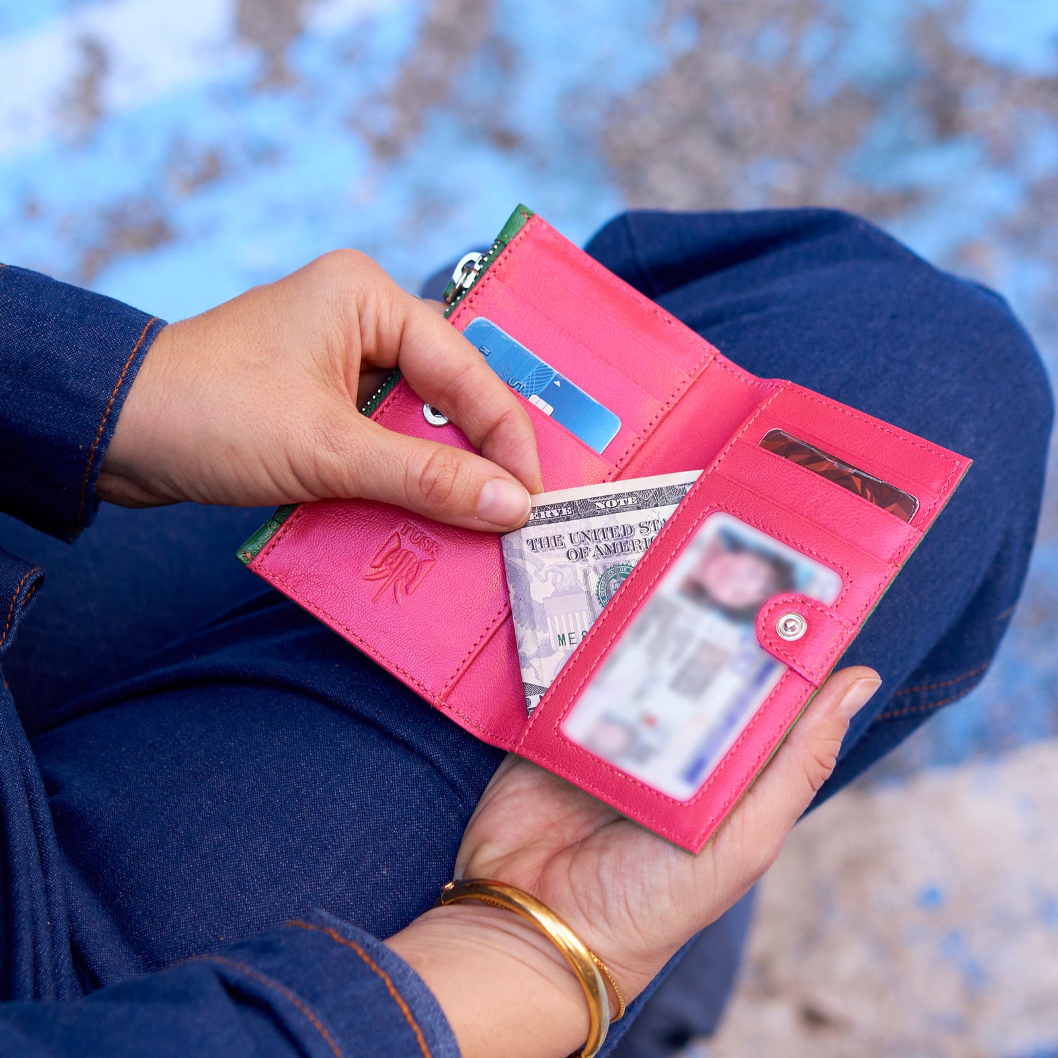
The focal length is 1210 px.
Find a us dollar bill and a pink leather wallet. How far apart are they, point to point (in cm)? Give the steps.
Us dollar bill: at (578, 564), depth ≈ 36.3 cm
Pink leather wallet: at (652, 439), depth ≈ 37.5 cm
Offset across the image ≈ 4.5 cm
Depth offset = 37.5 - 36.3 = 1.2 cm
Straight-line distance = sqrt(offset across the image^2 + depth offset^2) = sqrt(4.5^2 + 1.2^2) = 4.7 cm
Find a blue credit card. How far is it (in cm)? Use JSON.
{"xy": [544, 385], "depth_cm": 37.4}
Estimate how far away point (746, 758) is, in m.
0.329
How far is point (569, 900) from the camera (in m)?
0.330
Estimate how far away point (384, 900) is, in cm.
33.7
